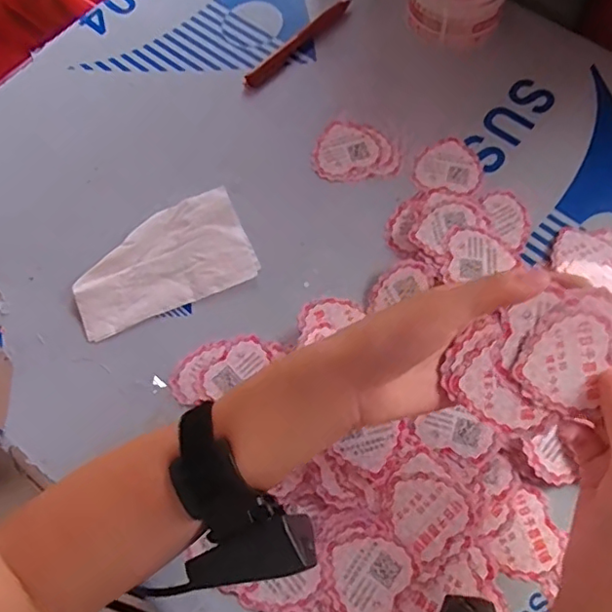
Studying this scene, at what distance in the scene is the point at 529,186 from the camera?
469mm

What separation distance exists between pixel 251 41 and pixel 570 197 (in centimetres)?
33.4

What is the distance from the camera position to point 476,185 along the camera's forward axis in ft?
1.547

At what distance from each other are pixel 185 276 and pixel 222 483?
0.198m

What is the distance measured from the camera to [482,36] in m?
0.524

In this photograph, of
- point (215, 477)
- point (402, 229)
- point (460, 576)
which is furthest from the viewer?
point (402, 229)

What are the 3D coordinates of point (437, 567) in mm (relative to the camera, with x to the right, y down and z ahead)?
(85, 169, 363)

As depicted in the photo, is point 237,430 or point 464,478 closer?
point 237,430

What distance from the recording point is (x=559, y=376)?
12.26 inches

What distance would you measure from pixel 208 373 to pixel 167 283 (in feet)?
0.270

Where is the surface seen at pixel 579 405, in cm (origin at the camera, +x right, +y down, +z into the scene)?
(15.1, 5.5, 31.1)

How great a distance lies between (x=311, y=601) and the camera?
1.186 ft

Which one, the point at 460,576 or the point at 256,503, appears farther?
the point at 460,576

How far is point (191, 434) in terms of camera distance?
1.010 ft

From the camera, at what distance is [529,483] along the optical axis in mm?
384

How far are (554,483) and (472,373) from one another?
0.435 feet

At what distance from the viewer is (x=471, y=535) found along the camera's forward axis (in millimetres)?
373

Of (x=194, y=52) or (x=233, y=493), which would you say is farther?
(x=194, y=52)

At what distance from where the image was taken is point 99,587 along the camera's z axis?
11.94 inches

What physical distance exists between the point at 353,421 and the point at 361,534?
11.0 centimetres

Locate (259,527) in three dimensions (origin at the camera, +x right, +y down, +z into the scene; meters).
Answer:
(-0.026, 0.123, 0.313)

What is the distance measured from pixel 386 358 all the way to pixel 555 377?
0.103 meters

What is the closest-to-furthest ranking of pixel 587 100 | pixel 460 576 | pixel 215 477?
pixel 215 477, pixel 460 576, pixel 587 100
